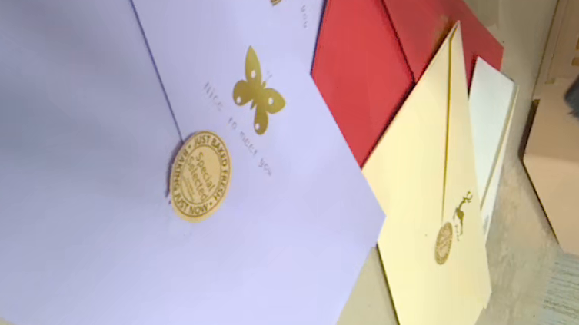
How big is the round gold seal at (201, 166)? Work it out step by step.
True size ≈ 2.5 cm
Edge pixels: (191, 221), (209, 131)
Size in the image = √((209 - 191)² + (221 - 131)²) = 92 px
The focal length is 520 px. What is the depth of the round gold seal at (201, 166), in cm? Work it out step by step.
Depth = focal length × true size / size in the image = 520 × 2.5 / 92 = 14.1 cm
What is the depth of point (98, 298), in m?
0.131
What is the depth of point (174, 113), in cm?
13.9
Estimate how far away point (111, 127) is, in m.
0.125
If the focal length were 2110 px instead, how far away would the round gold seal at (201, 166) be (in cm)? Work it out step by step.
Depth = focal length × true size / size in the image = 2110 × 2.5 / 92 = 57.3 cm
